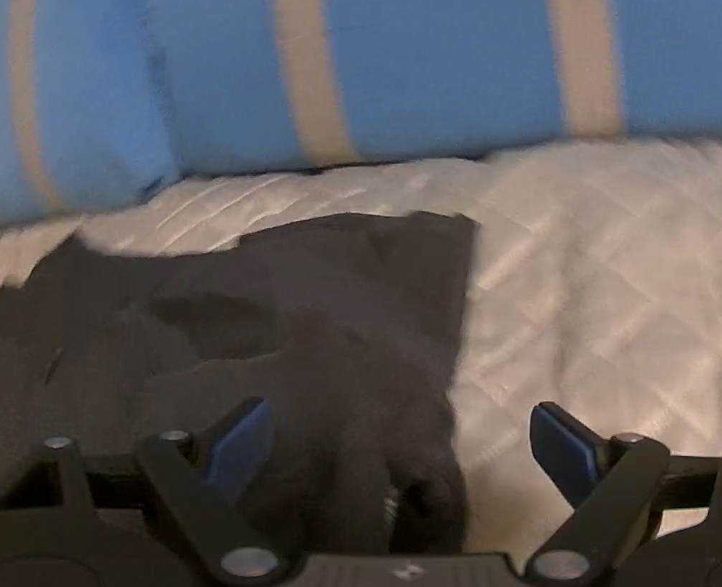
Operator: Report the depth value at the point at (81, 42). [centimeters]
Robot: 47.9 cm.
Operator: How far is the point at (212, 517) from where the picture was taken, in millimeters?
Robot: 70 mm.
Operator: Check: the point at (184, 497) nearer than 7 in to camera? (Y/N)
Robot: Y.
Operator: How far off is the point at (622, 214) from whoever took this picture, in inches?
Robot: 11.2 in.
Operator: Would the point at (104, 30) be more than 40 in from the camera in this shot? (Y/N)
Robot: N.
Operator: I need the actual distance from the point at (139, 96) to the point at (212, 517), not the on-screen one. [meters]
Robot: 0.527 m.
